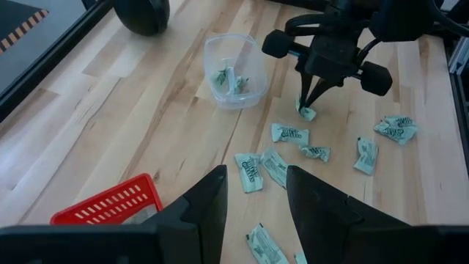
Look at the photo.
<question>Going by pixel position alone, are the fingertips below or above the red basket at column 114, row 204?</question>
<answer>The fingertips appear above the red basket at column 114, row 204 in the photo.</answer>
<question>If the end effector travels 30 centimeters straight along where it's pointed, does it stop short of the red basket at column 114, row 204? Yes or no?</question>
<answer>No.</answer>
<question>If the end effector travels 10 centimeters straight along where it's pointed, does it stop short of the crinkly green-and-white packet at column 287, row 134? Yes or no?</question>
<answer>Yes.</answer>
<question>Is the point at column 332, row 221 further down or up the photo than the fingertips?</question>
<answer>The point at column 332, row 221 is further down in the photo.</answer>
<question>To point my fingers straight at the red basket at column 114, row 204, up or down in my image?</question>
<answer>Down, in the image.</answer>
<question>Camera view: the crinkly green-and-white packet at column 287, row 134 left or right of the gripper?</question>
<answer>Looks like right.</answer>
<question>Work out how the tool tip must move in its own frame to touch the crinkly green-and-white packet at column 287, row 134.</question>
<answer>It's 7.0 centimeters right, 7.3 centimeters down and 25.7 centimeters forward.</answer>
